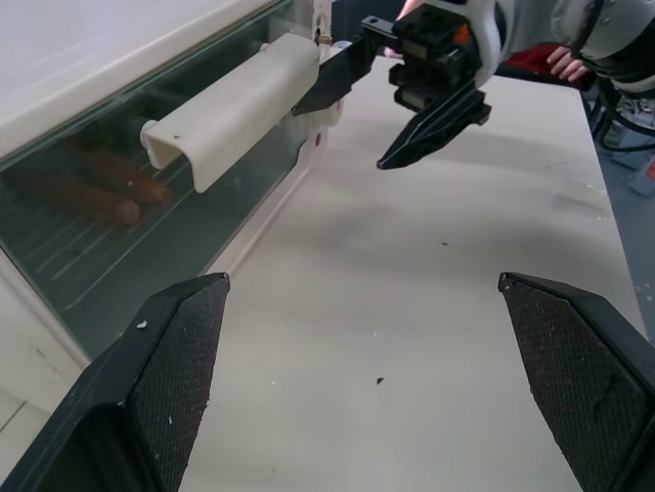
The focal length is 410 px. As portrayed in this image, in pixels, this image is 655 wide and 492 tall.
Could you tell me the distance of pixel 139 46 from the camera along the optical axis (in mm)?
164

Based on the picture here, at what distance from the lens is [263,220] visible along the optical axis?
0.350 metres

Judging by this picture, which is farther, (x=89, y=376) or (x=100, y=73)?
(x=100, y=73)

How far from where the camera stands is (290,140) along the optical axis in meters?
0.354

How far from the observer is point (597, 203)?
0.402 m

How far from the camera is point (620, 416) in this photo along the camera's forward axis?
0.204 feet

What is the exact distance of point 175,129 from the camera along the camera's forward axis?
0.566 ft

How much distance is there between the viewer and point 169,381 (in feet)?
0.227

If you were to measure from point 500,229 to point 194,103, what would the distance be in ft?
0.944

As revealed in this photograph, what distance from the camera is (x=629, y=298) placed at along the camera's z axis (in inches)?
12.49

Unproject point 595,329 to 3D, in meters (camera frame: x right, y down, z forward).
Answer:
(0.047, 0.014, 0.069)

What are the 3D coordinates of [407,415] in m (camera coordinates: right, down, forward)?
(0.049, 0.103, 0.247)

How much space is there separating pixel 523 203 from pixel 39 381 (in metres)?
0.402

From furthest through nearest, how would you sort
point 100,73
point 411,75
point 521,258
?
point 521,258, point 411,75, point 100,73

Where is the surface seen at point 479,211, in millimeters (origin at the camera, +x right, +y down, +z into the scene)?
(144, -34, 381)

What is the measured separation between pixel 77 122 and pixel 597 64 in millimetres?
333

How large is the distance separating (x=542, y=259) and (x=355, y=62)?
0.225m

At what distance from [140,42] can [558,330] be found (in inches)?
7.22

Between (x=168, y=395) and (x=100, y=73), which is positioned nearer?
(x=168, y=395)

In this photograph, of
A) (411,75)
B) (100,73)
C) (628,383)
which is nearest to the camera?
(628,383)

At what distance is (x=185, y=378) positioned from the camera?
7.5 centimetres

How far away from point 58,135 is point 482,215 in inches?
13.28
